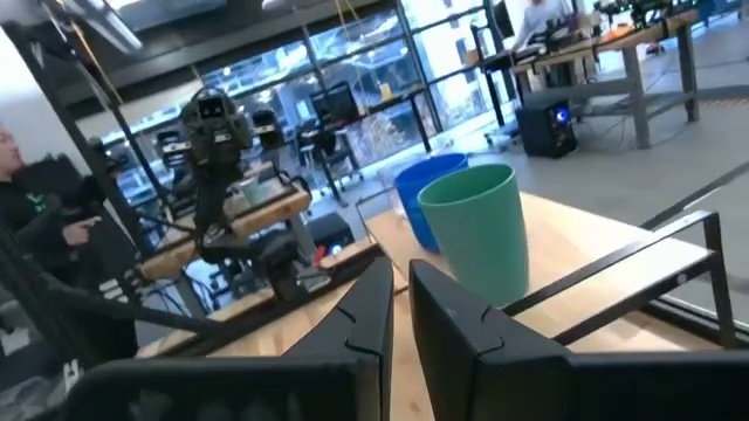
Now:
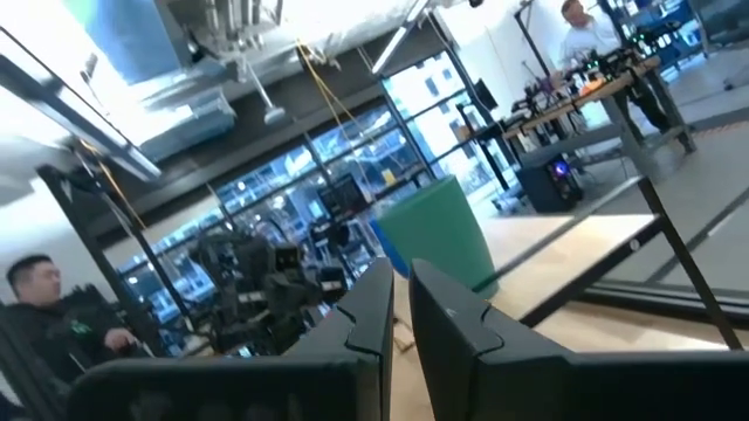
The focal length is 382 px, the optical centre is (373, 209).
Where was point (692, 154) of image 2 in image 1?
[693, 124]
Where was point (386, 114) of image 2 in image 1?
[393, 19]
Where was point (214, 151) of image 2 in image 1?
[202, 30]
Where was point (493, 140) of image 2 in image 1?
[499, 71]
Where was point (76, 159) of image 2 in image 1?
[43, 11]
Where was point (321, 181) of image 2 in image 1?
[312, 81]
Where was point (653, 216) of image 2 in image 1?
[705, 252]
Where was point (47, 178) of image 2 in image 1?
[14, 37]
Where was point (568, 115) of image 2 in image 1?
[583, 59]
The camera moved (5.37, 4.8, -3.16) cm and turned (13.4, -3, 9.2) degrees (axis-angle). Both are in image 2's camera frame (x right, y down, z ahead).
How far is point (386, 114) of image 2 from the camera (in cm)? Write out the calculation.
Same point in image 1: (393, 19)
Lens distortion: small
With the camera's turn undone = (393, 19) rotated by (-13.4, 3, -9.2) degrees = (389, 118)
Disparity in y = 118 - 114 = 4 px, too small to triangulate
Depth by eye: about 445.5 cm
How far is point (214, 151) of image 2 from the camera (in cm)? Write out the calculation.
Same point in image 1: (202, 30)
Lens distortion: small
With the camera's turn undone = (202, 30) rotated by (-13.4, 3, -9.2) degrees = (219, 157)
Disparity in y = 157 - 151 = 6 px, too small to triangulate
Depth by eye: about 411.4 cm
